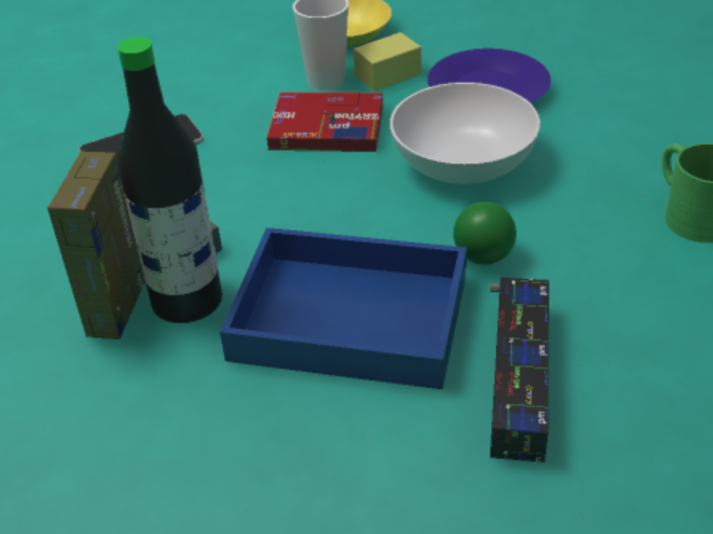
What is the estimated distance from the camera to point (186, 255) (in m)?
1.010

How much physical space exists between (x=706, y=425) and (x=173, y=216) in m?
0.524

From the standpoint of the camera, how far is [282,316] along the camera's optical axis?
106.1 centimetres

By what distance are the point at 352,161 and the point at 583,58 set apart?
1.283 ft

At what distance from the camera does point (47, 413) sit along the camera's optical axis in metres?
0.978

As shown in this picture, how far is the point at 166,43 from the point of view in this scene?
1523 mm

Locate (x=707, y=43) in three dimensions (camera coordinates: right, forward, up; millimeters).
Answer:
(488, 1444, 311)

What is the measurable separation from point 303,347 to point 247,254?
0.198m

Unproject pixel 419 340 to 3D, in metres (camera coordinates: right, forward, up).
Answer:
(0.063, 1.026, -0.072)

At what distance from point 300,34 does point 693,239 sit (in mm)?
566

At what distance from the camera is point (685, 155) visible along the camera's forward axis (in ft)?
3.693

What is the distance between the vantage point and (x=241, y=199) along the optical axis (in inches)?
48.06

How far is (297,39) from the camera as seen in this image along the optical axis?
4.964ft

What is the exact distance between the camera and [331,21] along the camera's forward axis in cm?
132.5

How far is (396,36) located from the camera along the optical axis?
141.4 cm

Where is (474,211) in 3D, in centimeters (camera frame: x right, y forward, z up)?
(12.3, 107.8, 5.8)
